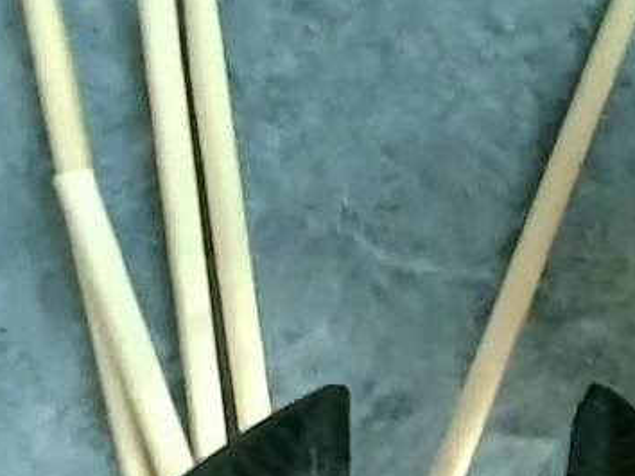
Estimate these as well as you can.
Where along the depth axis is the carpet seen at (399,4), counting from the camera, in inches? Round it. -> It's about 5 inches away.
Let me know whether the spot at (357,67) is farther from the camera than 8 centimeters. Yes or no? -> yes
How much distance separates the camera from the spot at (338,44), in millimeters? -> It's roughly 139 millimeters from the lens.
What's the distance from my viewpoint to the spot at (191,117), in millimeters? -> I'd say 139 millimeters.
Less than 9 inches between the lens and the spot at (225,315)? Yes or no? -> yes
